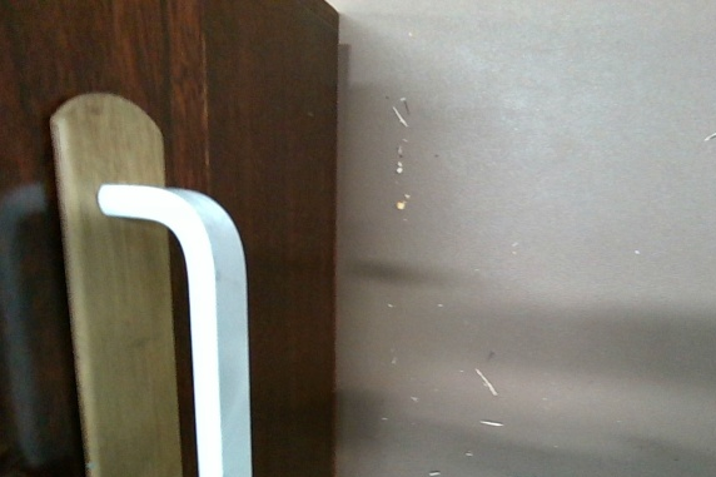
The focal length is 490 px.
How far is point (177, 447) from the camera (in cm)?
15.5
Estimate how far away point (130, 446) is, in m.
0.140
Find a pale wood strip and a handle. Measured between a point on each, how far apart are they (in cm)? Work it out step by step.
Pale wood strip: at (118, 313), depth ≈ 13.3 cm
Handle: at (225, 374), depth ≈ 11.9 cm
Offset across the image ≈ 3.8 cm
Depth offset = 13.3 − 11.9 = 1.4 cm
Straight-line distance = √(offset across the image² + depth offset²) = √(3.8² + 1.4²) = 4.0 cm
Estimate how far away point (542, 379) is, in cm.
24.5
